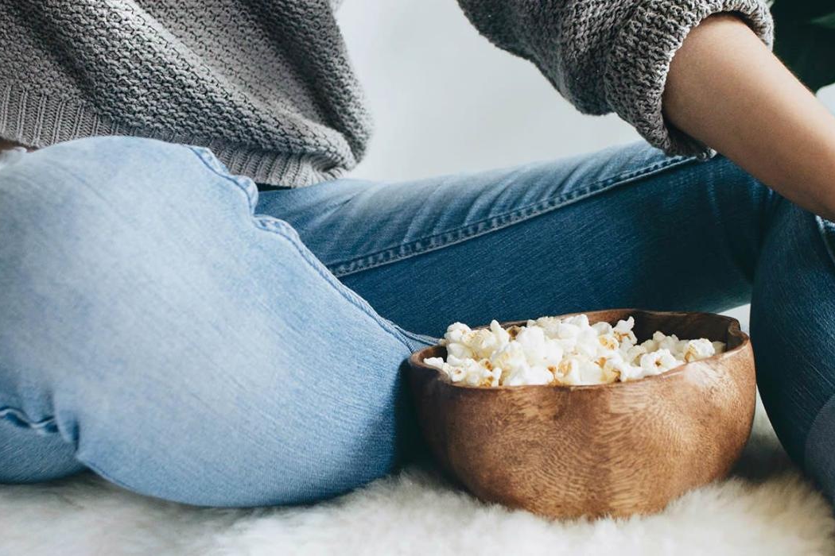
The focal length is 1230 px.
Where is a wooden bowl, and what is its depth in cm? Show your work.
Position in the image: (594, 426)
Endpoints: (431, 449), (755, 403)
Size in the image = √((755 − 431)² + (449 − 403)²) = 327 px
Real size ≈ 17.5 cm
Distance = focal length × real size ÷ size in the image = 1230 × 17.5 ÷ 327 = 65.8 cm
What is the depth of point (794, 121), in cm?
76.1
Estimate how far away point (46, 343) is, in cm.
60.0
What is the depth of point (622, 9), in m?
0.82
